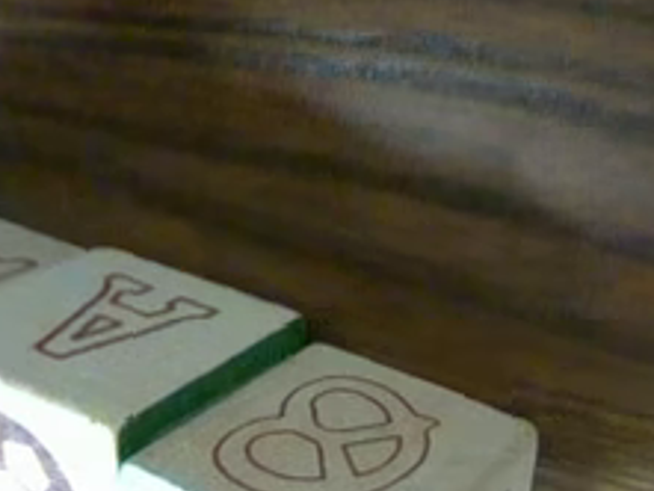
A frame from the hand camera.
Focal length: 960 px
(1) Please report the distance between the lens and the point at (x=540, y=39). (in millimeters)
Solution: 90 millimeters, roughly.
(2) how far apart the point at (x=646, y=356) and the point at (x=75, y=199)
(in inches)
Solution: Just about 3.0 inches.
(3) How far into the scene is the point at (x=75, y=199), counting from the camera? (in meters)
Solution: Roughly 0.133 meters from the viewpoint.
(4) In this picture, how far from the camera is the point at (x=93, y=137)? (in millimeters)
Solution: Close to 128 millimeters.
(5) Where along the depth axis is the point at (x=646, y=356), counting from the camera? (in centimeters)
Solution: It's 9.2 centimeters away.
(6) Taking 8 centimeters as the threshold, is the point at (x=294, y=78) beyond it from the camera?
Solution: yes
